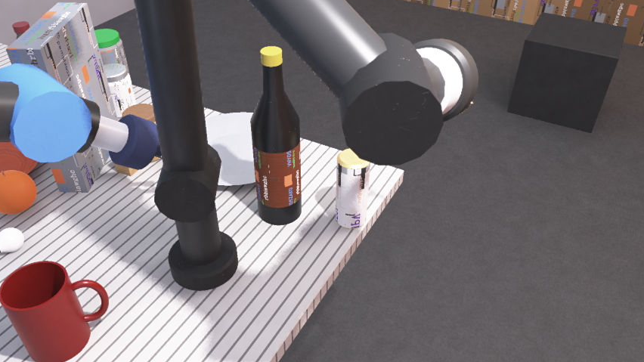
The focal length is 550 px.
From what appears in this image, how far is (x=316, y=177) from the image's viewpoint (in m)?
1.04

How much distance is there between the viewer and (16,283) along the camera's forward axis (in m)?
0.70

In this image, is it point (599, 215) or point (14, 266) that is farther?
point (599, 215)

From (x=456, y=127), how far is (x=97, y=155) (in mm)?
2093

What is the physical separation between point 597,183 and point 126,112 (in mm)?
2133

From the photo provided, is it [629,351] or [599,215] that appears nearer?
[629,351]

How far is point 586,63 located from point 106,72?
2239 millimetres

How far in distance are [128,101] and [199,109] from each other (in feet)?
1.91

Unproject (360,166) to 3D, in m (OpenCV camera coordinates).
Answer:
(0.059, -0.022, 0.844)

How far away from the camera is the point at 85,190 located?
99.2 cm

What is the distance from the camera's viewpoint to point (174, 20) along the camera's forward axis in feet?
1.91

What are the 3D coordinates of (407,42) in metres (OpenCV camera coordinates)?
(0.072, -0.118, 0.467)

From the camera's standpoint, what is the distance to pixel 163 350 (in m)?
0.74

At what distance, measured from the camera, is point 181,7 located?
0.58 meters

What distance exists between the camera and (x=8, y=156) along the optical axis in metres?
1.07

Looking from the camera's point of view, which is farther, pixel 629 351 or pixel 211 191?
pixel 629 351

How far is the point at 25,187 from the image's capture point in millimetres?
924
